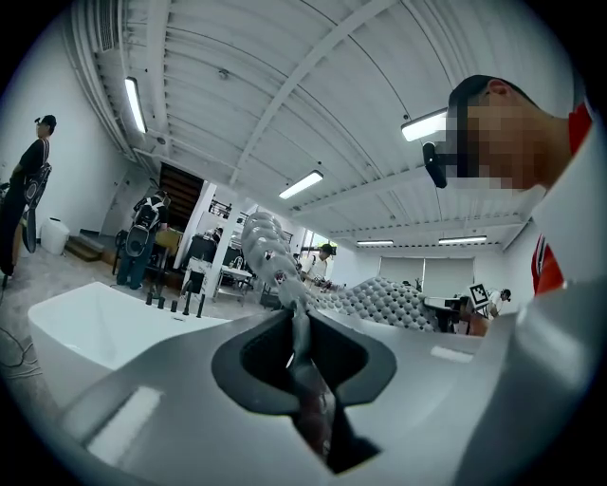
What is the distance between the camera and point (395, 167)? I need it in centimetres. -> Around 233.5 centimetres
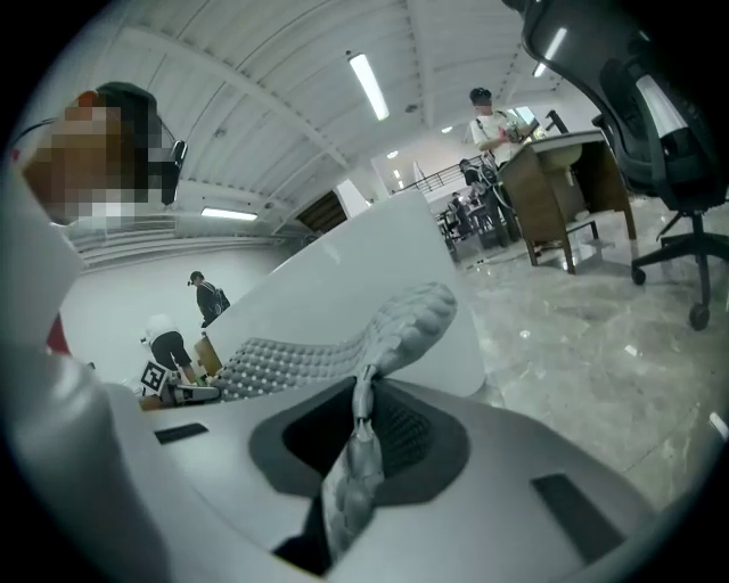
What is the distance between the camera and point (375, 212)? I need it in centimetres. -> Around 38.1 centimetres
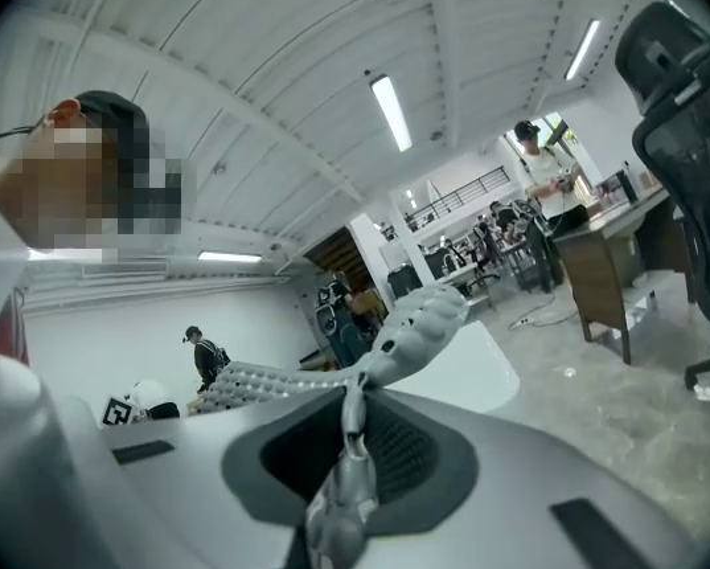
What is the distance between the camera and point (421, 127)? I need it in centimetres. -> Around 281.2 centimetres
